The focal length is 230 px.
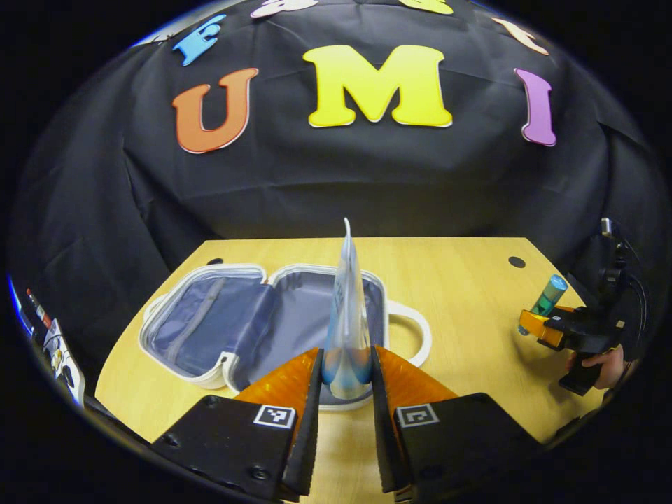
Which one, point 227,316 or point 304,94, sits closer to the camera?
point 227,316

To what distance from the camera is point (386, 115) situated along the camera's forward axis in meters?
0.409

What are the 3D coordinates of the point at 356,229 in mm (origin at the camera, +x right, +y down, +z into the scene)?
(57, -70, 617)

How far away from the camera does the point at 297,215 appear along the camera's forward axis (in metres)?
0.606

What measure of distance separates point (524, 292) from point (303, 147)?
656mm

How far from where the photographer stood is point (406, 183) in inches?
19.98

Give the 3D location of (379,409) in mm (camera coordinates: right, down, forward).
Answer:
(17, 76, 71)

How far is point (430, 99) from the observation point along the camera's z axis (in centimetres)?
36.1

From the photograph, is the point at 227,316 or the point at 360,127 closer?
the point at 227,316

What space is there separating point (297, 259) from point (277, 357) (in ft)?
1.034

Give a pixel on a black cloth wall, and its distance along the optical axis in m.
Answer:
(352,182), 0.527 m

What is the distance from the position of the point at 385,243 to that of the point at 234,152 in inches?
20.19

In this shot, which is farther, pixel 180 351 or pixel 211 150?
pixel 211 150

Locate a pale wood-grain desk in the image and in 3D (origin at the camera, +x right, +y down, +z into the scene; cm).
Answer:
(464, 280), at (28.5, 7.2, 43.3)

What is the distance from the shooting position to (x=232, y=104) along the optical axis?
42.3 centimetres

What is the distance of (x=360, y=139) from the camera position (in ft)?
1.495

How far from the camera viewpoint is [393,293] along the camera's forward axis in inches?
16.94

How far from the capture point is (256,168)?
1.745ft

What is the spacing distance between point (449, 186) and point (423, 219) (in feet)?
0.417
